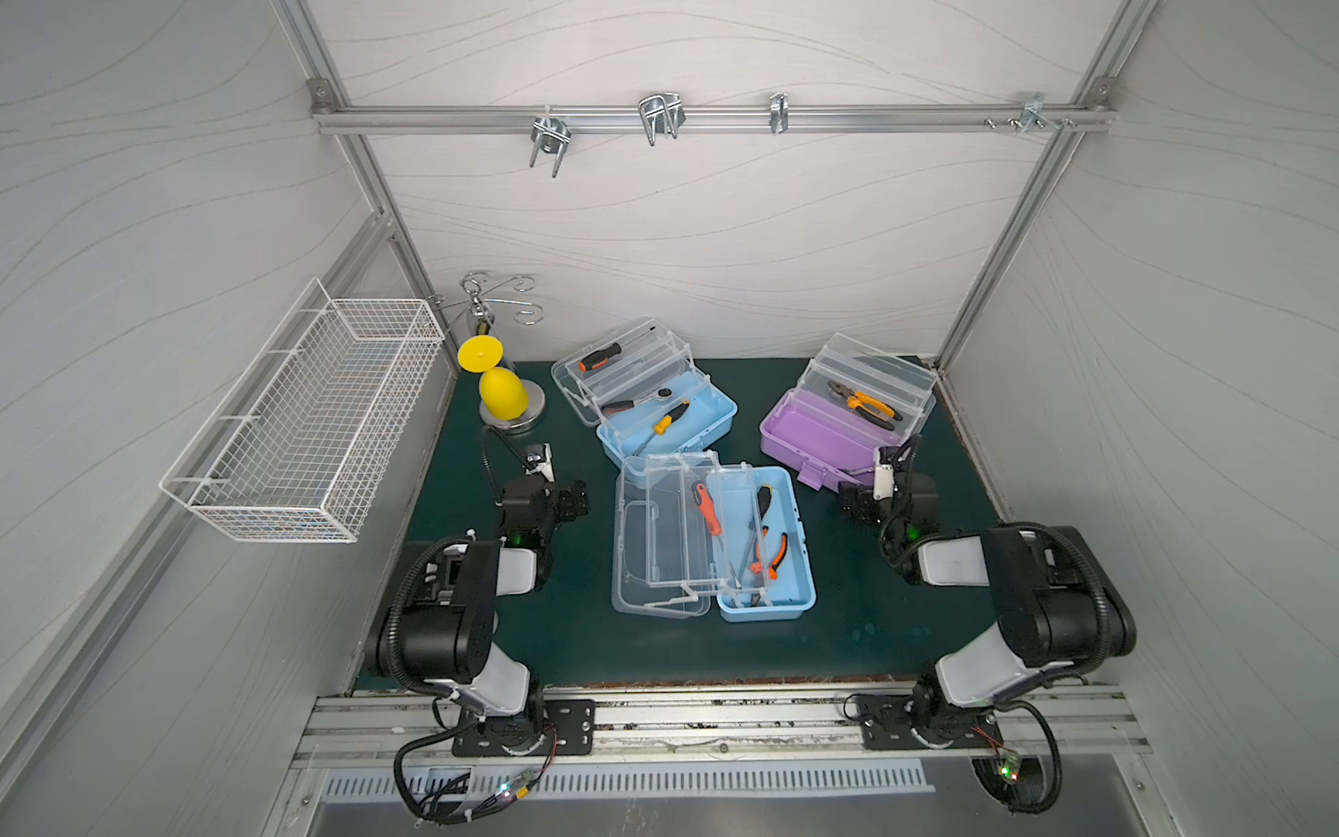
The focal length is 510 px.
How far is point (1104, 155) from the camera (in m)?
0.821
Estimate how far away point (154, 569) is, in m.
0.510
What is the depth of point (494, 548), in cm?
51.4
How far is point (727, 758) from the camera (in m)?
0.729
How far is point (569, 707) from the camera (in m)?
0.760
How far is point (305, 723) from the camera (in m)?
0.746
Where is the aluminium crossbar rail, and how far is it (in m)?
(326, 117), 0.778 m
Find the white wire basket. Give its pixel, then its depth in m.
(316, 438), 0.700 m
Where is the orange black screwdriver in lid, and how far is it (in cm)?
(598, 360), 103.5 cm
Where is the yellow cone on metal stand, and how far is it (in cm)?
(509, 403), 97.1 cm
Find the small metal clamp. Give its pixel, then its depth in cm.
(779, 118), 79.7 cm
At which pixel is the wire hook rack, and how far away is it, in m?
(476, 303), 0.917 m
